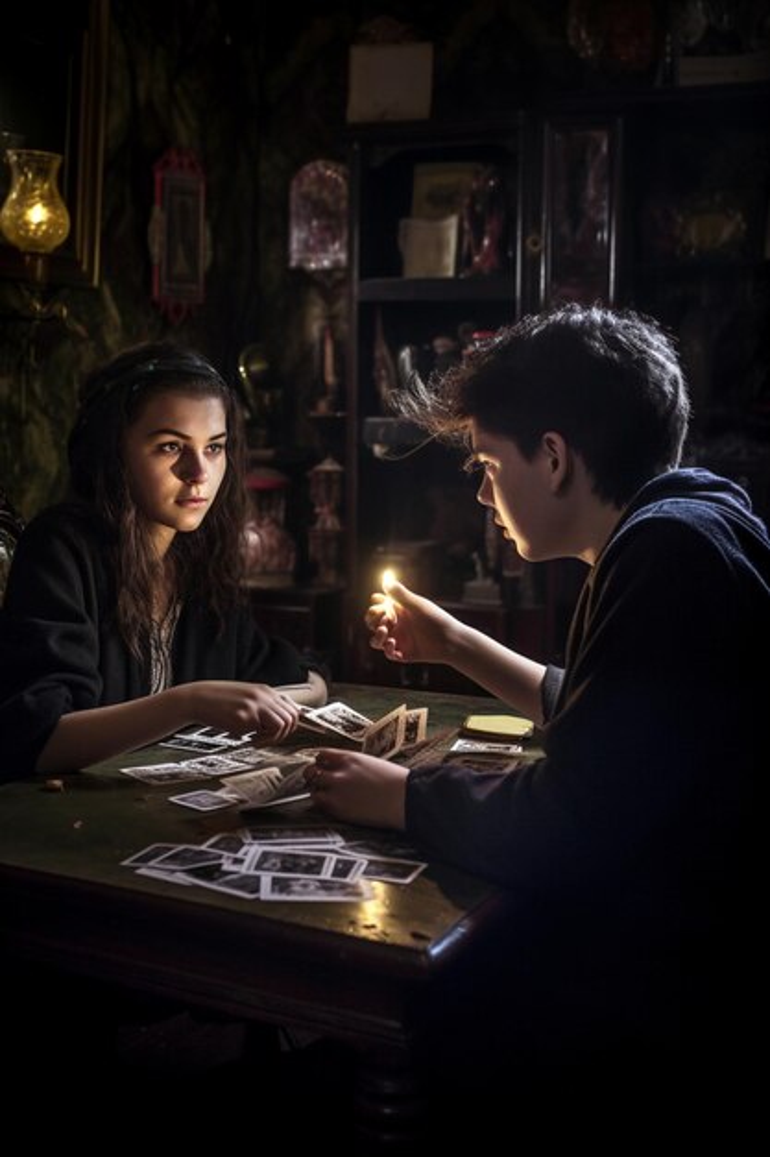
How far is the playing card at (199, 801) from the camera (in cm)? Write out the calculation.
Edges: (169, 797), (237, 802)
Physical span ≈ 10.2 cm
Span in the image = √((237 - 169)² + (802 - 797)²) = 68 px
Focal length ≈ 1280 px
Depth = focal length × physical span / span in the image = 1280 × 10.2 / 68 = 192.0 cm
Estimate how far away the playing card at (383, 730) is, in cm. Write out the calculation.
Edges: (404, 704), (363, 752)
Physical span ≈ 10.8 cm
Span in the image = √((404 - 363)² + (752 - 704)²) = 63 px
Depth = focal length × physical span / span in the image = 1280 × 10.8 / 63 = 219.4 cm
